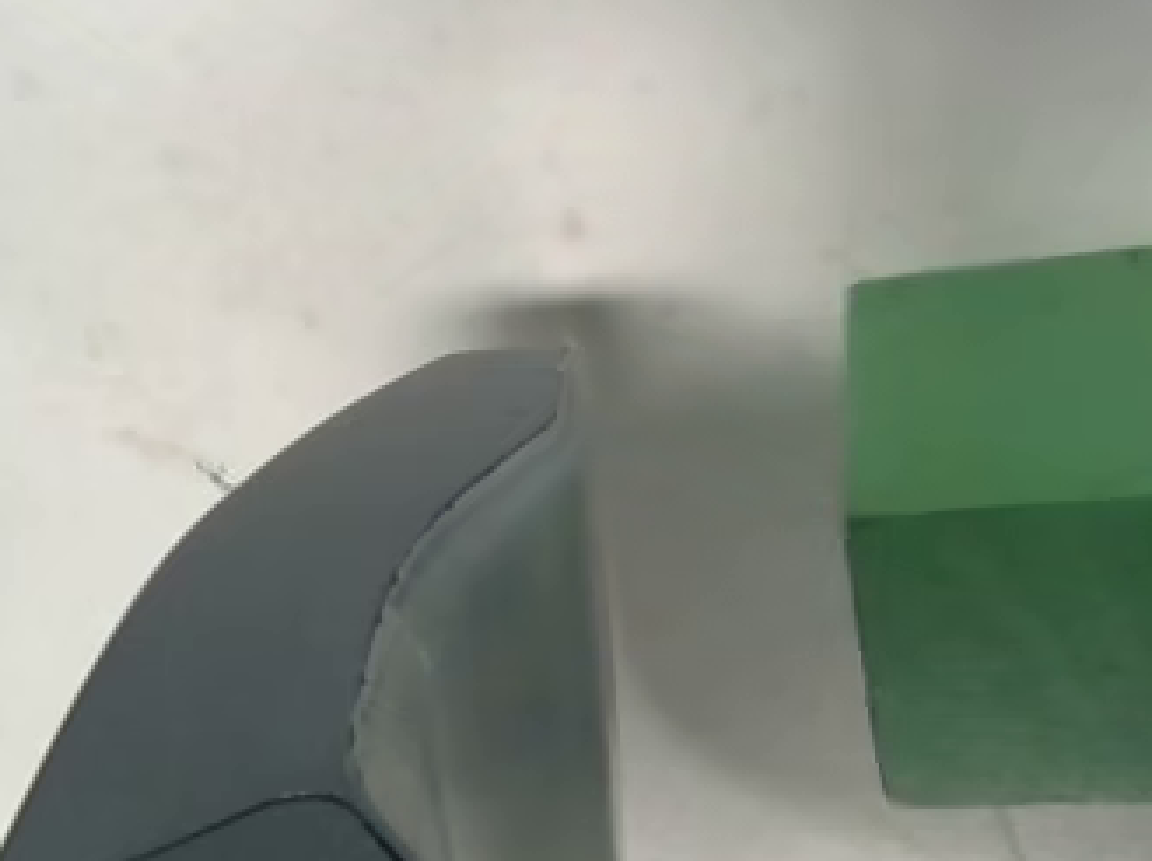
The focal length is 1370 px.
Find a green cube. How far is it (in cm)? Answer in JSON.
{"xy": [1094, 463], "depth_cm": 11.6}
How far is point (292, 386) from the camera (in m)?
0.168
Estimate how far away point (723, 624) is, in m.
0.182
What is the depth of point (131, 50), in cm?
14.4
